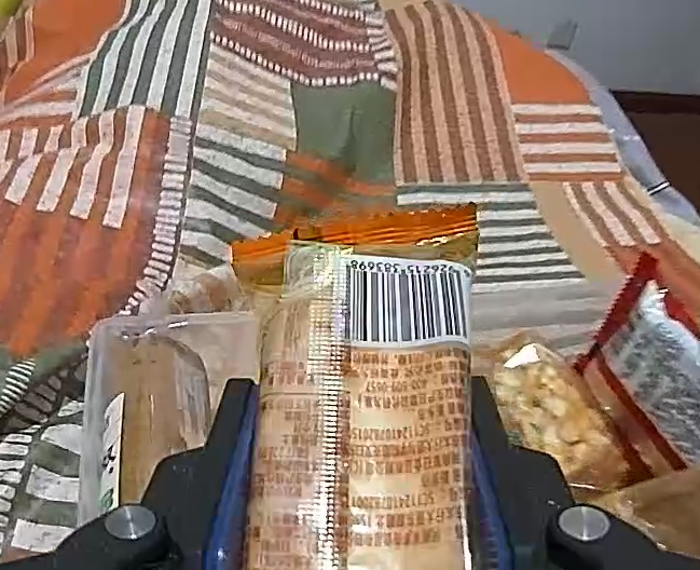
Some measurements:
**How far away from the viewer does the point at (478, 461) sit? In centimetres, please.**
I'd say 9.7cm.

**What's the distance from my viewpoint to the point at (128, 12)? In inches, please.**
The point at (128, 12) sits about 22.8in away.

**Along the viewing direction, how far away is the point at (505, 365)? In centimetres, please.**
About 28.1cm.

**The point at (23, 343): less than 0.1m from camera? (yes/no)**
no

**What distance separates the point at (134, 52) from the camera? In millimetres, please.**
510mm.

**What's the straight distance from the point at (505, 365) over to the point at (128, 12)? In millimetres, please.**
That's roughly 507mm.

